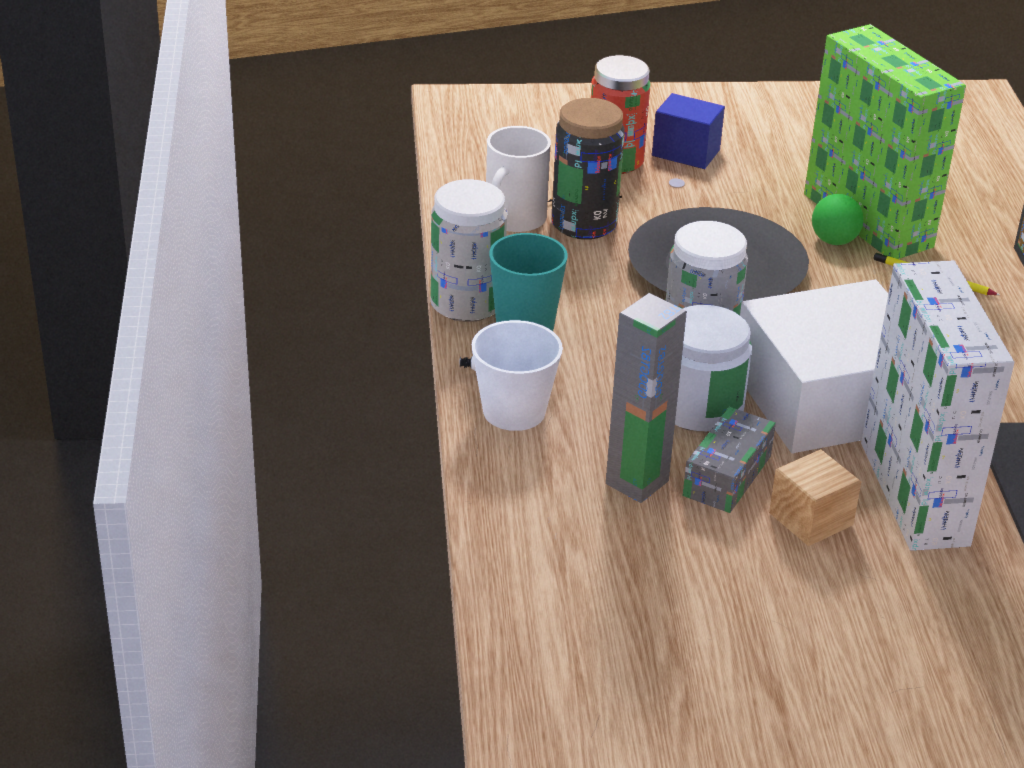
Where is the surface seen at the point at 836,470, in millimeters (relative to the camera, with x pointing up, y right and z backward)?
(-78, 292, -1708)

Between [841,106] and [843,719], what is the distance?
2.643 ft

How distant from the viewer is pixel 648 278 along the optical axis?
6.614 feet

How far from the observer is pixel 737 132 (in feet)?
7.588

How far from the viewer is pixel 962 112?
7.785 feet

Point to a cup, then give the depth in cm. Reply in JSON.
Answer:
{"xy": [523, 388], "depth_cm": 178.5}

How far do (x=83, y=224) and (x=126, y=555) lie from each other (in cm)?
177.2

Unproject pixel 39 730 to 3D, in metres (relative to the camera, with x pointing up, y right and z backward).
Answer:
(-0.481, -0.655, -2.632)

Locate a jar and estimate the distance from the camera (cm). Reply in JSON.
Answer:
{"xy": [712, 366], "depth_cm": 178.4}

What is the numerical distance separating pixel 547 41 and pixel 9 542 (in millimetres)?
1968

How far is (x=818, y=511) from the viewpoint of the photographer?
1683 millimetres

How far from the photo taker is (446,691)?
106.98 inches

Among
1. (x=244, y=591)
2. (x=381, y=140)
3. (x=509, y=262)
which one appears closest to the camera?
(x=509, y=262)

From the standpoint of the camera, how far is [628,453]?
5.660 feet

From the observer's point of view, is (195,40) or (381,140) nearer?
(195,40)

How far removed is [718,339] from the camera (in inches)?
70.48

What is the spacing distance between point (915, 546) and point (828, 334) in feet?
0.774

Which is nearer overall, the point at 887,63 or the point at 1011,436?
the point at 1011,436

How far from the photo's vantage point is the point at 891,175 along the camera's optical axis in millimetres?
2048
